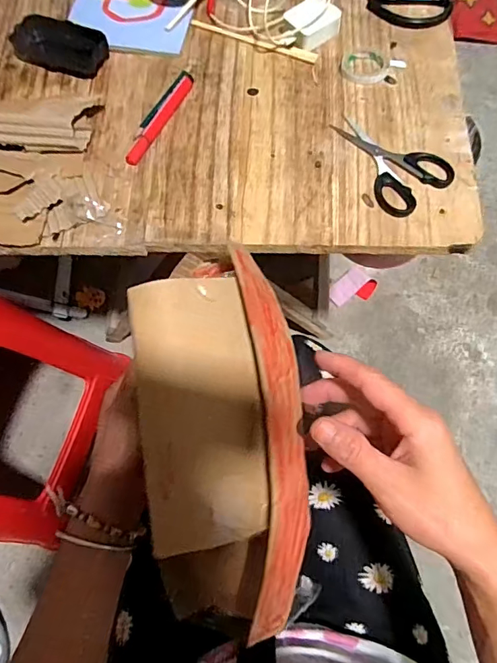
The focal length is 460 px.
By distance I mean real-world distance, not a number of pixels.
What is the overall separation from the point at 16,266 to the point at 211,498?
0.872 m

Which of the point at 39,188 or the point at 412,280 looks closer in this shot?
the point at 39,188

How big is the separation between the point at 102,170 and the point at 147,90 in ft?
0.399

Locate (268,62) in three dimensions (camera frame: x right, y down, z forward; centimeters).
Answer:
(2.4, -31.7, 54.0)

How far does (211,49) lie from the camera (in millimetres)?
552

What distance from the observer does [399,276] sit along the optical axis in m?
1.035

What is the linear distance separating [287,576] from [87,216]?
14.64 inches

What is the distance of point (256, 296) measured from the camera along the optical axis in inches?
12.37

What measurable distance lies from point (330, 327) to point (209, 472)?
2.437ft

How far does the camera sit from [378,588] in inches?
16.95

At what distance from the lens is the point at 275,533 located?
26.9 cm

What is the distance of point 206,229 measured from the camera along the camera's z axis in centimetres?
45.8

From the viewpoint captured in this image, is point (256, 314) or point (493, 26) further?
point (493, 26)

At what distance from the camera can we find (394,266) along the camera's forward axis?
1.042 meters

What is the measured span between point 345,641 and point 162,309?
34.7cm

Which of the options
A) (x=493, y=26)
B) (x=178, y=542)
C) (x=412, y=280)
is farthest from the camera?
(x=493, y=26)

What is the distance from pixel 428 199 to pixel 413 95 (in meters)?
0.143

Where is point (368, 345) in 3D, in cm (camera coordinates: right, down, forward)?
(26.0, 3.0, 98.4)

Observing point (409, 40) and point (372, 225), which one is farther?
point (409, 40)

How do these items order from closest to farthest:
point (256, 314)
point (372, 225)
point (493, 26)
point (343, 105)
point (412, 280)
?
1. point (256, 314)
2. point (372, 225)
3. point (343, 105)
4. point (412, 280)
5. point (493, 26)

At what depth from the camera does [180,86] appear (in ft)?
1.699

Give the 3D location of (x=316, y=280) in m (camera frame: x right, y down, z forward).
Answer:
(0.139, -0.103, 0.931)

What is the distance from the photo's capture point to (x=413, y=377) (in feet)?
3.116
